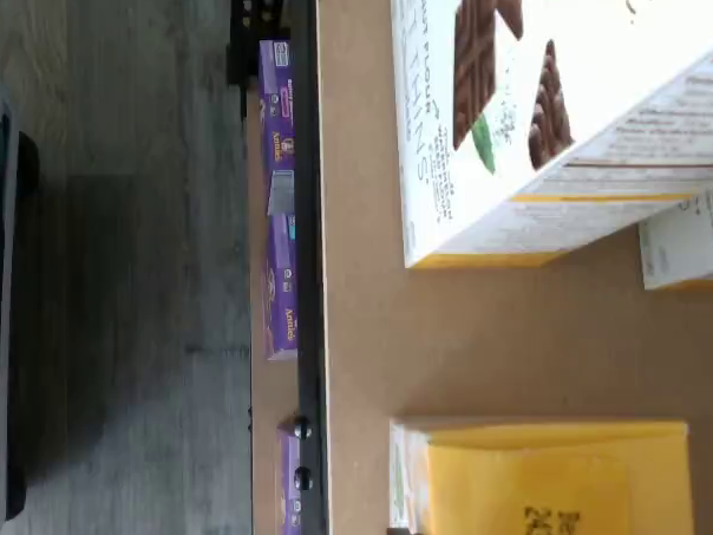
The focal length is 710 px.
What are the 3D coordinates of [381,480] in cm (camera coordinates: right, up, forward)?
(0.9, -7.3, 24.2)

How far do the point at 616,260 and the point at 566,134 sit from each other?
0.500 ft

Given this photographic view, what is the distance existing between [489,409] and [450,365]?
2.1 centimetres

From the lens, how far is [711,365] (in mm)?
271

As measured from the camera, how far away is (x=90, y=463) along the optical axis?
0.890 m

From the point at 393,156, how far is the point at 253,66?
2.338ft

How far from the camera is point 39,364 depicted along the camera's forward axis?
2.959 ft

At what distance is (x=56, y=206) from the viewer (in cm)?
94.2

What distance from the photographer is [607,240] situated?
0.275m

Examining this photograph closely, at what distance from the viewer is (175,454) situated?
909mm

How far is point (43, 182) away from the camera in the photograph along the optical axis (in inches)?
37.19

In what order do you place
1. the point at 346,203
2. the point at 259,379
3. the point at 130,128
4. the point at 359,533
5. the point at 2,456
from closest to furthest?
the point at 359,533 < the point at 346,203 < the point at 2,456 < the point at 259,379 < the point at 130,128

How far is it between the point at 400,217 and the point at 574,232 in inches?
2.83

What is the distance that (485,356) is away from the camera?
0.258 m

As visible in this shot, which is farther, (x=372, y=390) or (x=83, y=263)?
(x=83, y=263)

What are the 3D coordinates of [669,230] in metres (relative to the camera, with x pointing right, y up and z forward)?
(0.113, 0.013, 0.258)

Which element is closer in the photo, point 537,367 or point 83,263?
point 537,367

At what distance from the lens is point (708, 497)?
0.862 feet

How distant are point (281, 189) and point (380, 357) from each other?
21.80 inches

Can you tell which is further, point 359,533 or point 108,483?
point 108,483

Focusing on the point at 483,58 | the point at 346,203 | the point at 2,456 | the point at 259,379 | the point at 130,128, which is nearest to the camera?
the point at 483,58

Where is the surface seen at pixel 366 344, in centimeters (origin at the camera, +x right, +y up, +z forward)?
(0.4, -2.7, 25.1)

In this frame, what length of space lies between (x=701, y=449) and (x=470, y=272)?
109mm
